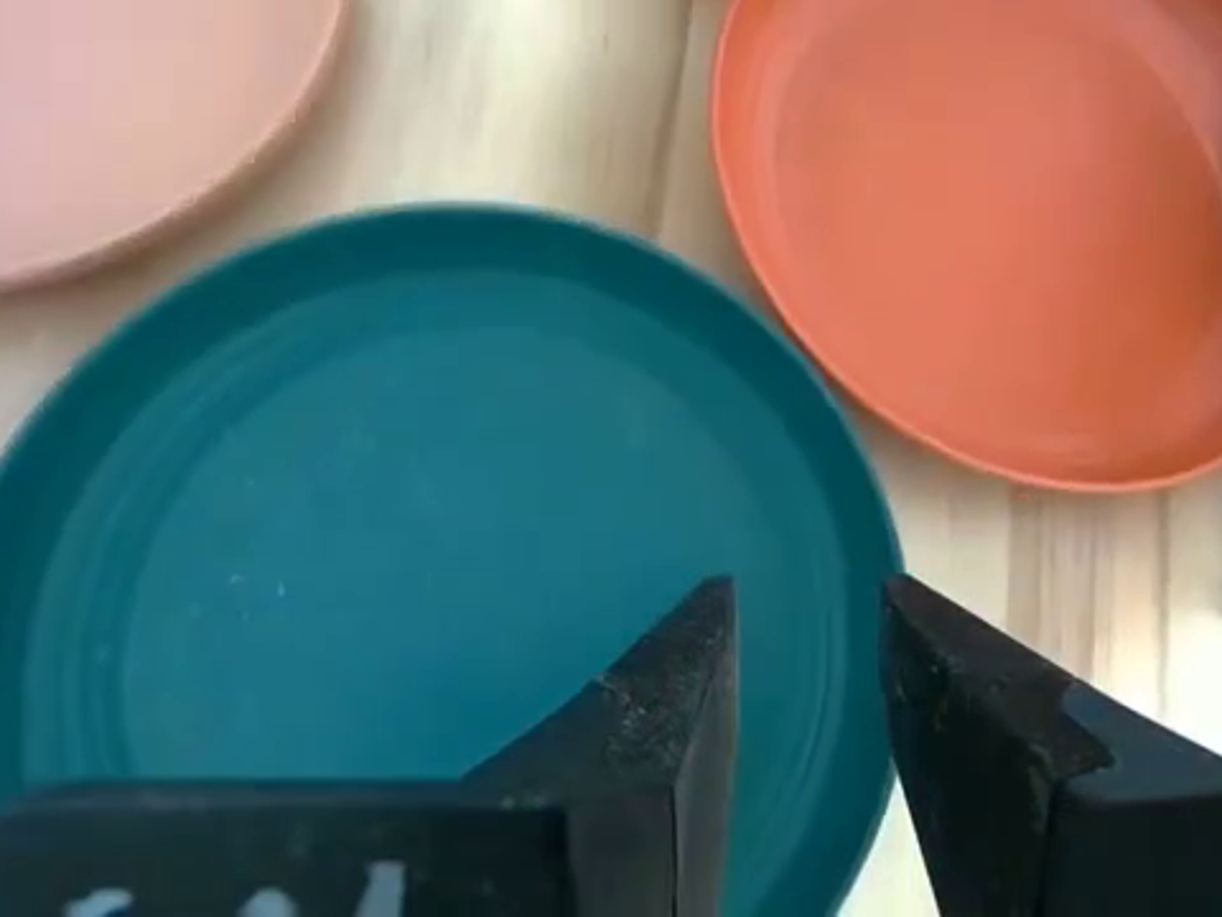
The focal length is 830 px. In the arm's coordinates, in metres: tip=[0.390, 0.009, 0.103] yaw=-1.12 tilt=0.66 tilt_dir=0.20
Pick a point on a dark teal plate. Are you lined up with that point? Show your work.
Dark teal plate: at (413, 561)
Spot straight below the gripper: (692, 650)
Error right in the image ≈ -0.070 m
Error up in the image ≈ 0.019 m
Image right, in the arm's axes = (cos(yaw), sin(yaw)) = (cos(-1.12), sin(-1.12)) = (0.436, -0.900)
Image up, in the arm's axes = (-sin(yaw), cos(yaw)) = (0.900, 0.436)
Move = error right · image right + error up · image up = -0.070 · (0.436, -0.900) + 0.019 · (0.900, 0.436) = (-0.013, 0.071) m
Goal = tip + move = (0.390, 0.009) + (-0.013, 0.071) = (0.377, 0.080) m
Length of the move = √((-0.013)² + 0.071²) = 0.072 m
Lined up (within 0.02 m)? 0.072 ≥ 0.02, so no
